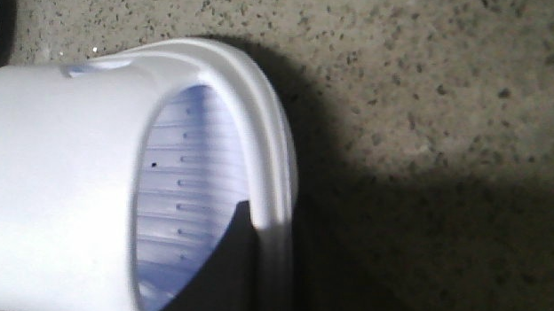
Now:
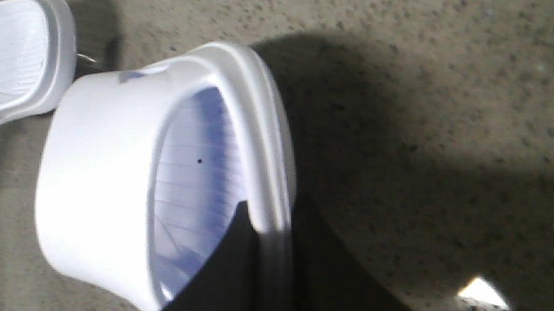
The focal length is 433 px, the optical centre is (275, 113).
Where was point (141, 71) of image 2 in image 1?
moved
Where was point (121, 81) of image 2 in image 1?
moved
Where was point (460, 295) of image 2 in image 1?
hidden
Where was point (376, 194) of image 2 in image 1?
hidden
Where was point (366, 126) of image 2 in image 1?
hidden
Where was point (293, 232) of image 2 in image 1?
on the gripper
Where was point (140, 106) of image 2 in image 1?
moved
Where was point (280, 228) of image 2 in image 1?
moved
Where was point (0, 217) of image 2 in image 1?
out of view
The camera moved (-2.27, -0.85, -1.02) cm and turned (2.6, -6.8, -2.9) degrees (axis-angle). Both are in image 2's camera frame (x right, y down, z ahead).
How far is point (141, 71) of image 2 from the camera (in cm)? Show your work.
In image 1: it moved, so can't triangulate
Depth ≈ 15.2 cm
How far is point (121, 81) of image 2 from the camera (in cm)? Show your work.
In image 1: it moved, so can't triangulate
Depth ≈ 14.8 cm
